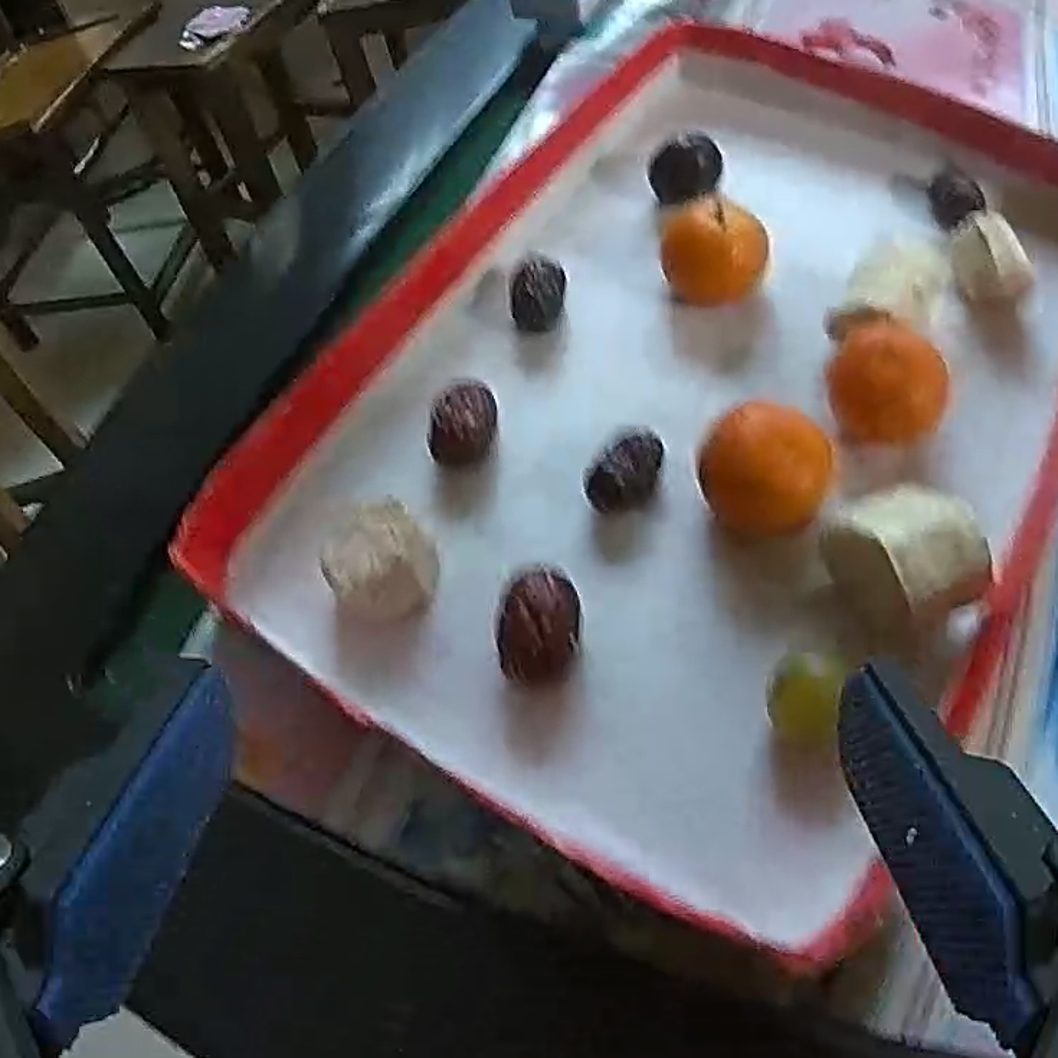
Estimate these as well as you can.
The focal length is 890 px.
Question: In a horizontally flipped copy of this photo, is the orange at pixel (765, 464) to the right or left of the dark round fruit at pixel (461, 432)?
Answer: left

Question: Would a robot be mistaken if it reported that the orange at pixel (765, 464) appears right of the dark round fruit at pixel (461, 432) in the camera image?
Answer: no

